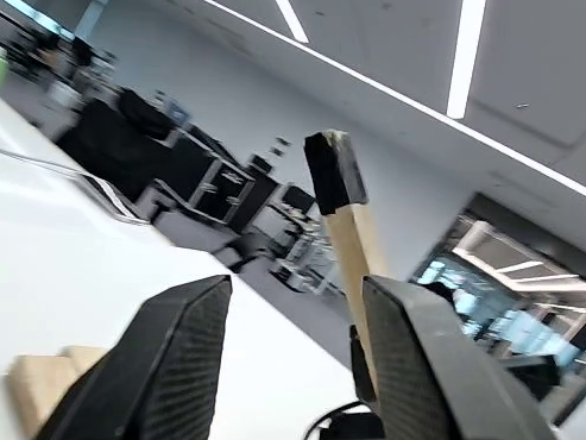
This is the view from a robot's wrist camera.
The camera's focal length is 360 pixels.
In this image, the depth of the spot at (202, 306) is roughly 0.07 m.
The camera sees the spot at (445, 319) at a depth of 0.06 m.
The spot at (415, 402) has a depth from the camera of 0.06 m.
